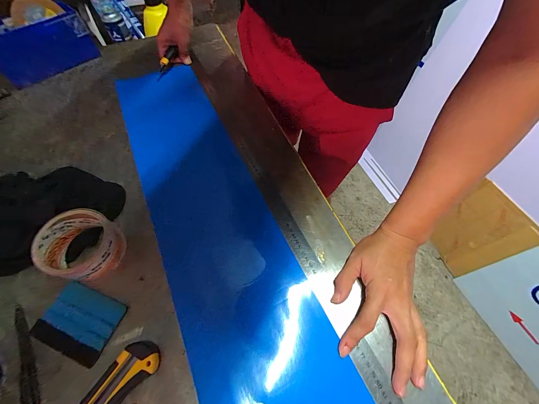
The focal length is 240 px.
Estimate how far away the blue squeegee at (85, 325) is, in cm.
30.2
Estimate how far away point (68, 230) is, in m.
0.29
